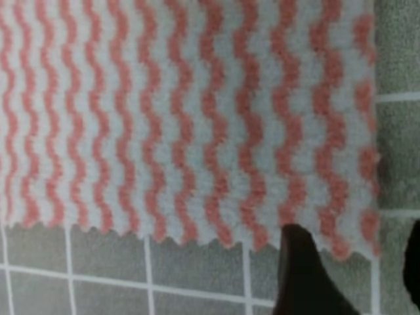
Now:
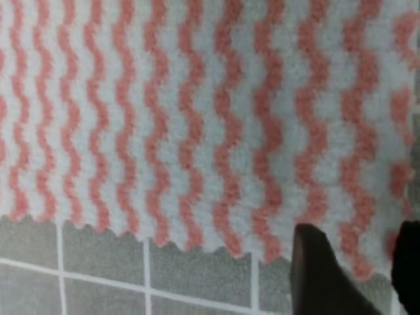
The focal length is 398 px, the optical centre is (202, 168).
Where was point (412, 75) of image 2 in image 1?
[372, 68]
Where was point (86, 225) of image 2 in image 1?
[92, 227]
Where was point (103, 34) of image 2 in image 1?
[102, 51]
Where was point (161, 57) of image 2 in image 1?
[153, 68]
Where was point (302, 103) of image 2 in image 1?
[278, 100]
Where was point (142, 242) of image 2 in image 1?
[143, 240]
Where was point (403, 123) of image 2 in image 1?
[368, 112]
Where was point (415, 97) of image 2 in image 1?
[376, 88]
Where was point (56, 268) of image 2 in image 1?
[66, 271]
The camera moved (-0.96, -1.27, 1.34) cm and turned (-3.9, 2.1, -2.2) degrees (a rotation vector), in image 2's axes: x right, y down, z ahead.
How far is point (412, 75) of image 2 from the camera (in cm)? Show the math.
Match in image 1: (372, 68)
Lens distortion: small
Corrected for the turn = (372, 68) rotated by (3.9, -2.1, 2.2) degrees = (362, 47)
Disparity in x = 362 - 412 = -50 px
Pixels from centre = 362 - 202 = 160 px
Depth = (focal length * move right - pixels from centre * move ahead) / disparity = (398 * (-0.96) - 160 * 1.34) / (-50) = (-382.08 - 214.4) / (-50) = -596.48 / (-50) = 11.9 cm
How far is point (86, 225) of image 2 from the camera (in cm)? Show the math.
Match in image 1: (92, 227)
Lens distortion: small
Corrected for the turn = (92, 227) rotated by (3.9, -2.1, 2.2) degrees = (75, 195)
Disparity in y = 195 - 225 = -30 px
Pixels from centre = 195 - 168 = 27 px
Depth = (focal length * move down - pixels from centre * move ahead) / disparity = (398 * (-1.27) - 27 * 1.34) / (-30) = (-505.46 - 36.18) / (-30) = -541.64 / (-30) = 18.1 cm
